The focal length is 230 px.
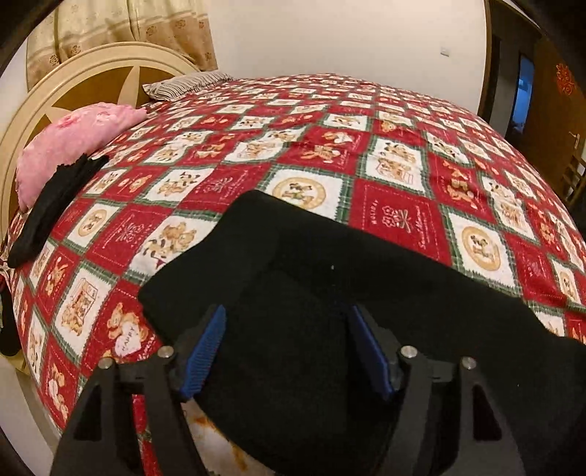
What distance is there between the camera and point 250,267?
0.430 feet

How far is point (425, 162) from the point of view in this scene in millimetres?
258

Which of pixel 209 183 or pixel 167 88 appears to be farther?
pixel 167 88

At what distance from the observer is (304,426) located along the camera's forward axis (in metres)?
0.077

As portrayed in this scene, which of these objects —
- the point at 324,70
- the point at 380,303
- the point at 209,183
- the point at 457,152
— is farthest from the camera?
the point at 324,70

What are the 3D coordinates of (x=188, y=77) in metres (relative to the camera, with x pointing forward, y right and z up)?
(1.021, -0.634, 1.110)

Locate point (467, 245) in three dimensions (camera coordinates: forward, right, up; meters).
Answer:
(0.159, 0.167, 0.004)

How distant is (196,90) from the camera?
0.998m

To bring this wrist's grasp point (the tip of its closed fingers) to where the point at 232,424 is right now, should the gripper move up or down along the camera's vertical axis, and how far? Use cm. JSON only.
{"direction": "down", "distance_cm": 4.6}

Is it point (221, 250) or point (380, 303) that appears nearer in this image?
point (380, 303)

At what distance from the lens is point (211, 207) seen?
20.9 centimetres

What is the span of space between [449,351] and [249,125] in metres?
0.449

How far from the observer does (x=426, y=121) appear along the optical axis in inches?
15.75

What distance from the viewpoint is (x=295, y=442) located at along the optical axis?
0.072 meters

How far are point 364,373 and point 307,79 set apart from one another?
1227 mm

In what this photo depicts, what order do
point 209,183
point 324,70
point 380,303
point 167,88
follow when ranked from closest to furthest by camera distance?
point 380,303 < point 209,183 < point 167,88 < point 324,70

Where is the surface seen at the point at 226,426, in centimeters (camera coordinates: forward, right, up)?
(7.9, -2.8, -8.3)

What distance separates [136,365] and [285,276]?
0.090m

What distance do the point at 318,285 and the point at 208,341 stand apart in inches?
2.61

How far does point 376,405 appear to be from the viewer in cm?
7.8

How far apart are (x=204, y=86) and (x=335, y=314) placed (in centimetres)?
149.0

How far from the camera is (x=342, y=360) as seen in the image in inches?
3.75

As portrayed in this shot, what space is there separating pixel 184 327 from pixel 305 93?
2.436ft

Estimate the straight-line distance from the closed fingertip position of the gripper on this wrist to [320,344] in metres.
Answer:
0.035

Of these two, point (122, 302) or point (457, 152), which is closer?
point (122, 302)

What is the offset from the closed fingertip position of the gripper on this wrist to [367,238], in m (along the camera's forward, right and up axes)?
(0.004, 0.051, 0.042)

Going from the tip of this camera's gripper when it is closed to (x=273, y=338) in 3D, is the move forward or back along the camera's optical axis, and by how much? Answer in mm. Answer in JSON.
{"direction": "back", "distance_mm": 26}
